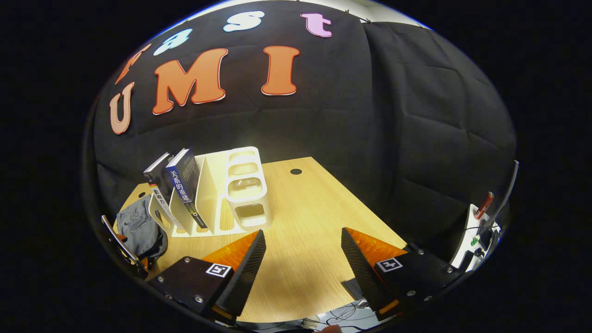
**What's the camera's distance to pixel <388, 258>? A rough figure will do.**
0.07 m

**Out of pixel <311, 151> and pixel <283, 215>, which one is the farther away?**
pixel <311, 151>

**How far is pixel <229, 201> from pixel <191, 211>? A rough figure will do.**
0.14 m

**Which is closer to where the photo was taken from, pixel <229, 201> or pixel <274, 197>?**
pixel <229, 201>

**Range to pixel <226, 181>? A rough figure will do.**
0.34 m

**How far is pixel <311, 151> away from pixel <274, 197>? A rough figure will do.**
0.39 m

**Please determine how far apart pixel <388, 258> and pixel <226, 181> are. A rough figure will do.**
0.36 m

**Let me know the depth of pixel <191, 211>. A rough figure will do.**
0.31 m

